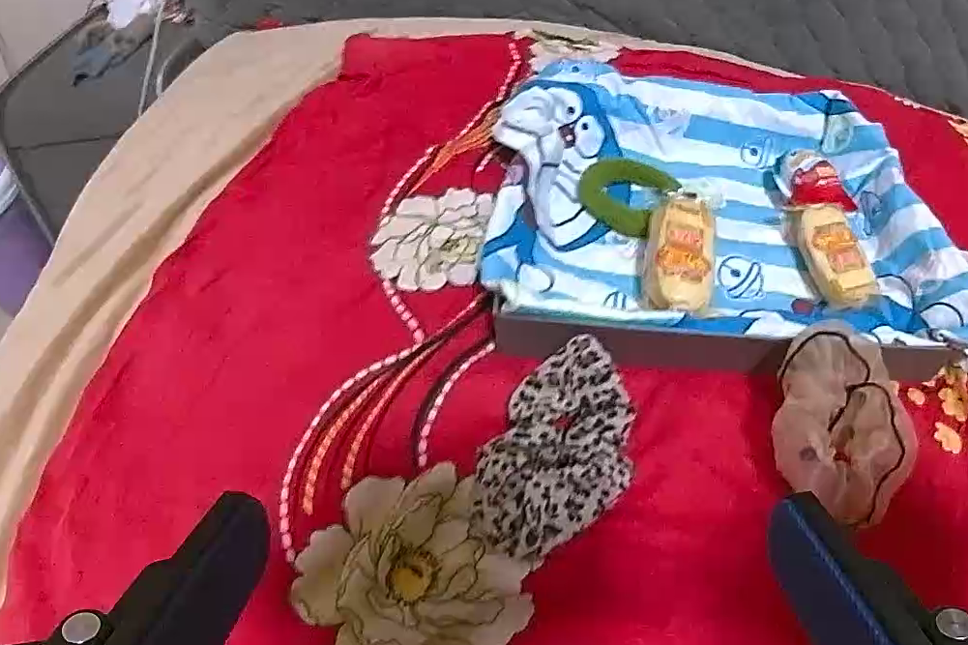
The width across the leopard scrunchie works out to 10.2 cm.
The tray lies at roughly 33.7 cm from the camera.
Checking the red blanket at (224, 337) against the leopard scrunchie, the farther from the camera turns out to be the red blanket.
